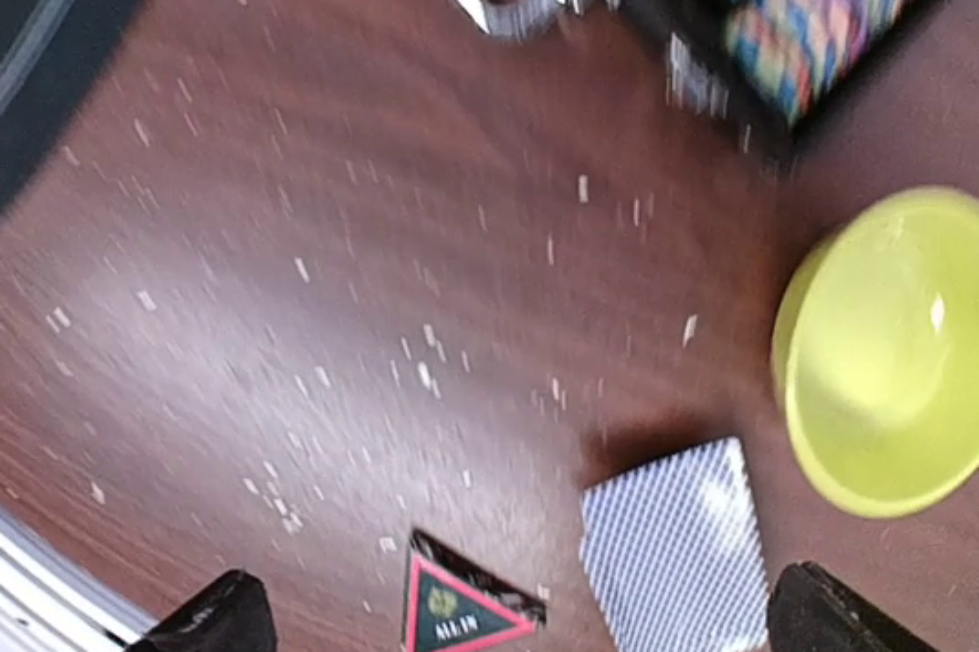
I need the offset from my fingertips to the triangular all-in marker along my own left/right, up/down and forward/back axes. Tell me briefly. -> 0.024m to the left, 0.135m down and 0.095m forward in the gripper frame.
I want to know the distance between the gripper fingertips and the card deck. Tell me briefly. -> Looks like 0.149m.
